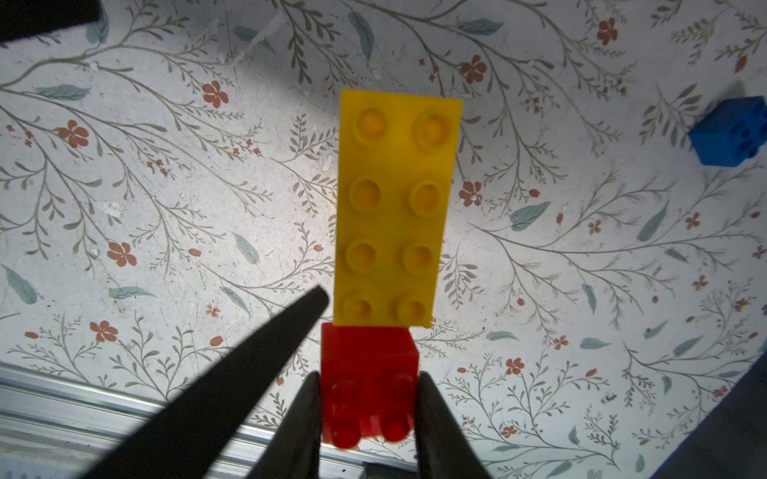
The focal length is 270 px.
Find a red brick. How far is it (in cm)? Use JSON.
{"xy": [368, 373], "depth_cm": 8.4}
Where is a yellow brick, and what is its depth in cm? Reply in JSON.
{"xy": [394, 208], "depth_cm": 7.5}
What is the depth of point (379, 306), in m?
0.083
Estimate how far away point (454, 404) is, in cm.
25.9
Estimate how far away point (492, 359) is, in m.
0.247
